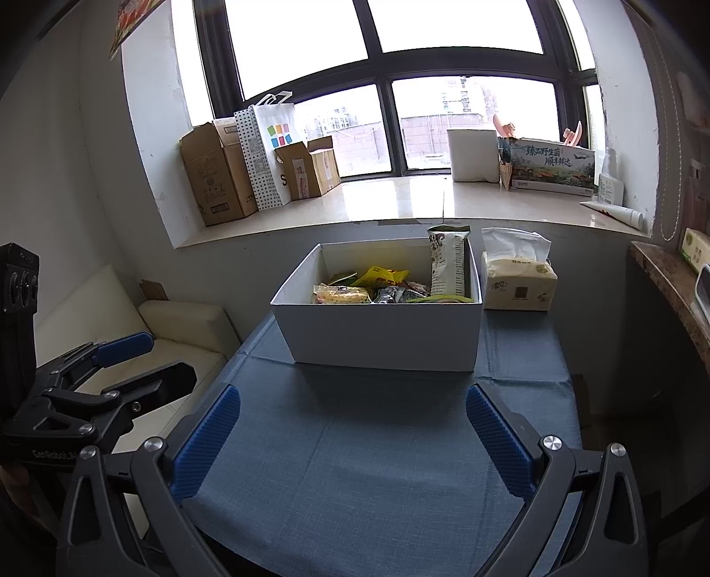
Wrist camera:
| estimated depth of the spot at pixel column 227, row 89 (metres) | 0.893 |
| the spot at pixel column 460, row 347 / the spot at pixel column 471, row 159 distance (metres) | 0.682 |
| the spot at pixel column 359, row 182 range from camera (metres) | 1.002 |
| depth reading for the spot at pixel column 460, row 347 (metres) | 0.336 |
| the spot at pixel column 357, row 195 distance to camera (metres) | 0.804 |
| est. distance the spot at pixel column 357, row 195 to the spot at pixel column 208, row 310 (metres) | 0.670 |
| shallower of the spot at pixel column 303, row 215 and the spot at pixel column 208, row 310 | spot at pixel column 303, row 215 |
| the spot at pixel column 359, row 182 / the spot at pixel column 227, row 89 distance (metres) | 0.838 |
